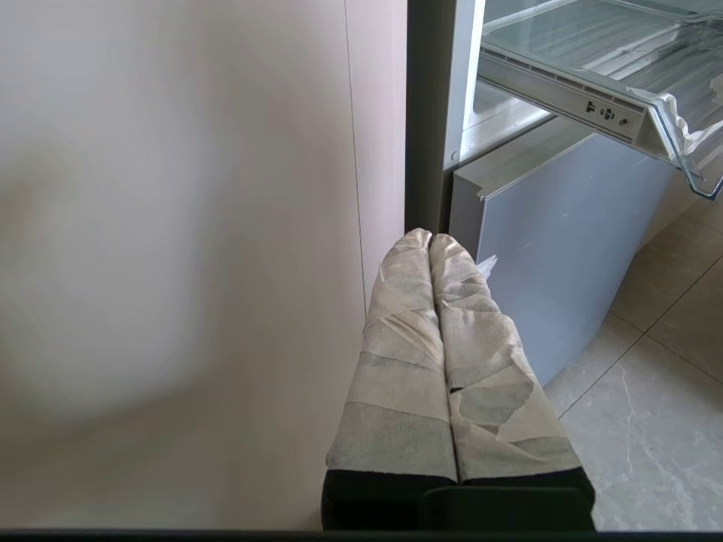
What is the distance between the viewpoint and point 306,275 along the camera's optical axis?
530 mm

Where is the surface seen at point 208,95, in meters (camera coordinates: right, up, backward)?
(-0.106, 0.123, -0.352)

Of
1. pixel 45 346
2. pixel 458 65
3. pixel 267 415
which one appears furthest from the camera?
pixel 267 415

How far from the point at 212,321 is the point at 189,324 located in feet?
0.076

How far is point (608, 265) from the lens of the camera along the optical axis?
0.989m

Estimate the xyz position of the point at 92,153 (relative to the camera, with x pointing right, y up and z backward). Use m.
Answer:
(-0.173, 0.076, -0.325)

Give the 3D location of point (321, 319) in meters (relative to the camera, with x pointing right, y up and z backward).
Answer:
(-0.046, -0.058, -0.594)

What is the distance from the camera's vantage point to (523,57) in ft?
1.599

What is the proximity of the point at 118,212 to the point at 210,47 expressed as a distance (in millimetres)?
132

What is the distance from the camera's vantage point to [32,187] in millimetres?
314

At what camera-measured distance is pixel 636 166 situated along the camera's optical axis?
77.9 cm

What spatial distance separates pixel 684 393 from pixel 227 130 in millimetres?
1348

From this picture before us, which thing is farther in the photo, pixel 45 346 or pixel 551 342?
pixel 551 342

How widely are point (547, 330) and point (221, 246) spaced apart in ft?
2.381

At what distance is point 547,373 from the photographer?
1164mm

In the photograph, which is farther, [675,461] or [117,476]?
[675,461]

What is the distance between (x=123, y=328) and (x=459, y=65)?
0.388m

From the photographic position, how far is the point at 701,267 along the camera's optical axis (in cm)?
152.0

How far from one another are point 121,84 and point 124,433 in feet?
1.105

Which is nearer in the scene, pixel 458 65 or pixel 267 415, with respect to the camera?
pixel 458 65

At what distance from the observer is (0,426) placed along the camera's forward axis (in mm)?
397

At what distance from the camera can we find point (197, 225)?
0.408 m

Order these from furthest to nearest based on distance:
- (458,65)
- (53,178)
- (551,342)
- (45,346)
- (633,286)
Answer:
(633,286), (551,342), (458,65), (45,346), (53,178)
